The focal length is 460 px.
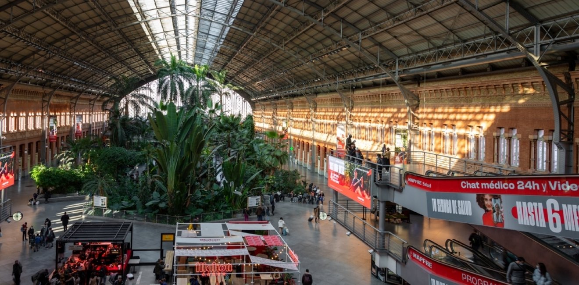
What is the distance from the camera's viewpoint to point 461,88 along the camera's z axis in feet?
81.0

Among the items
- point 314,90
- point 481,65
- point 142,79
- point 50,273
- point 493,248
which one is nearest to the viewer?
point 493,248

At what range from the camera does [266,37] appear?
131ft

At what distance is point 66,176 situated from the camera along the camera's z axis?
32562 millimetres

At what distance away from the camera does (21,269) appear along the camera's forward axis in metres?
16.3

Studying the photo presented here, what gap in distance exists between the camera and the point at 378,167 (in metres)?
17.6

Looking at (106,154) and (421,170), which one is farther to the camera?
(106,154)

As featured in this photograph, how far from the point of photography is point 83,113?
6925cm

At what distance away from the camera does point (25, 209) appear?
93.8 feet

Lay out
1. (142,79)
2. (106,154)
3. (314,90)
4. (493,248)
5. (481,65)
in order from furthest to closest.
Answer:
(142,79) > (314,90) > (106,154) > (481,65) > (493,248)

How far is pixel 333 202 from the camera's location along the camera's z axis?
69.3 ft

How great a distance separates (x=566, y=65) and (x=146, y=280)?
17764 millimetres

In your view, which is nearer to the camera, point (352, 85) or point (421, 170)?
point (421, 170)

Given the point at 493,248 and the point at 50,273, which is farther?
the point at 50,273

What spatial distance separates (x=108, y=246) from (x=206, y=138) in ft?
40.7

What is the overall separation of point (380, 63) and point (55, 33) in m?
23.3

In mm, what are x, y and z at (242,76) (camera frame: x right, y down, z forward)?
(-7190, -10066, 70062)

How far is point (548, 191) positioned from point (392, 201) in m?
6.81

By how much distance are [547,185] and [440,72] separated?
708 inches

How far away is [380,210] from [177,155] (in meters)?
11.9

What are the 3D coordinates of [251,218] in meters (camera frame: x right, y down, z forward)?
(-2.26, 4.53, 27.34)

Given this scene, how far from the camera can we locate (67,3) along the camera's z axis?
2833 centimetres

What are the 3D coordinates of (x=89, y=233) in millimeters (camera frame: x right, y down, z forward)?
(-7277, 3315, 16734)
